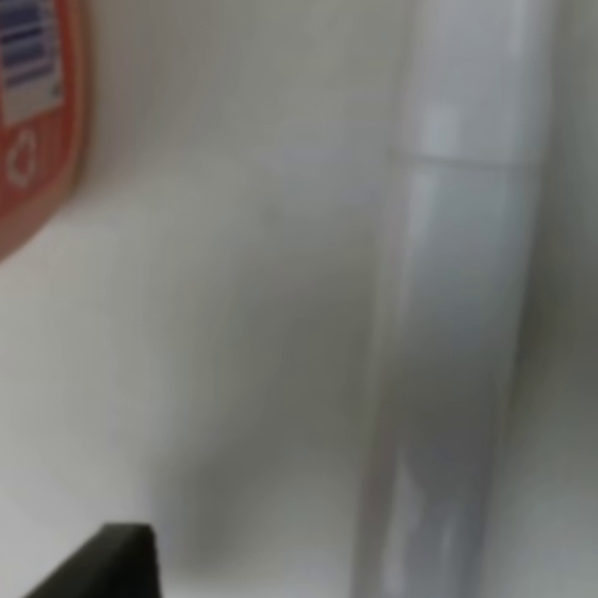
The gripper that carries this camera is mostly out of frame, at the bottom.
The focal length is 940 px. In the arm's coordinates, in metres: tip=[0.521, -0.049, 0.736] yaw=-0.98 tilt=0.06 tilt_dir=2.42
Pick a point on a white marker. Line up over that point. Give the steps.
White marker: pixel (461, 339)
Where the gripper would land: (420, 526)
Error right in the image ~ 0.005 m
Error up in the image ~ 0.027 m
Image right, in the arm's axes = (cos(yaw), sin(yaw)) = (cos(-0.98), sin(-0.98)) = (0.557, -0.830)
Image up, in the arm's axes = (-sin(yaw), cos(yaw)) = (0.830, 0.557)
Move = error right * image right + error up * image up = 0.005 * (0.557, -0.830) + 0.027 * (0.830, 0.557) = (0.025, 0.011) m
Goal = tip + move = (0.521, -0.049) + (0.025, 0.011) = (0.546, -0.038) m
Distance to move = sqrt(0.025**2 + 0.011**2) = 0.027 m
Already lined up (within 0.02 m)? 0.027 >= 0.02, so no
